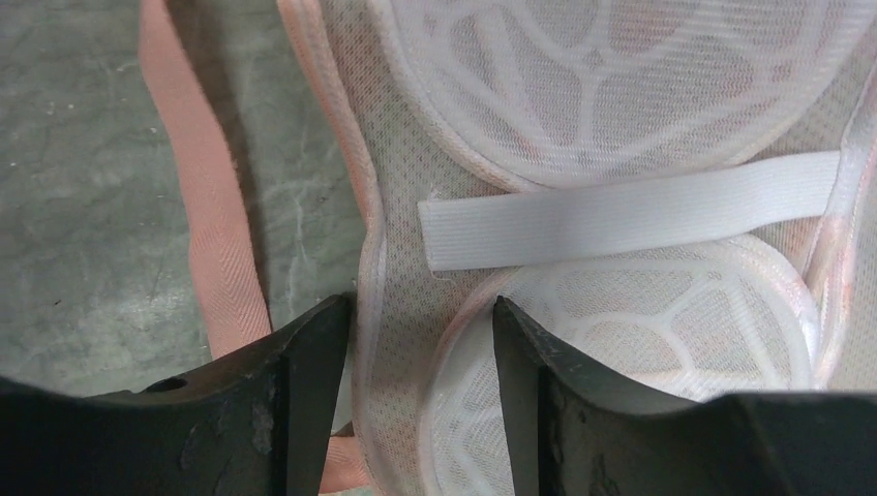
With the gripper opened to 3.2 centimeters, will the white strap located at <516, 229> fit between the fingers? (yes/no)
yes

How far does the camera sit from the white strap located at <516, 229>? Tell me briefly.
The z-distance from the camera to the white strap located at <516, 229> is 13.4 centimeters.

